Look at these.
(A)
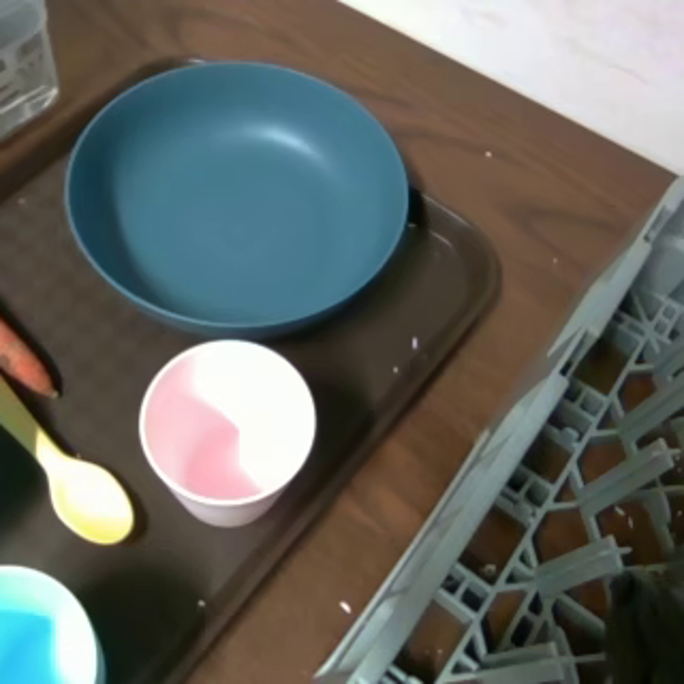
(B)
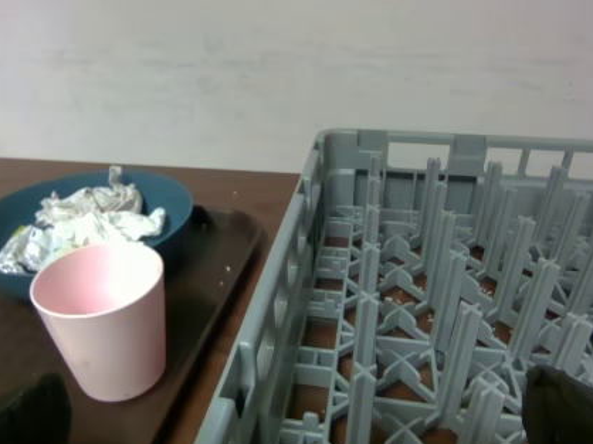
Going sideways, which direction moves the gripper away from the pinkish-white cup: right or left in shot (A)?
Right.
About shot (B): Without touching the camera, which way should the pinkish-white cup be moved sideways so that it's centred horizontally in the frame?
Right.
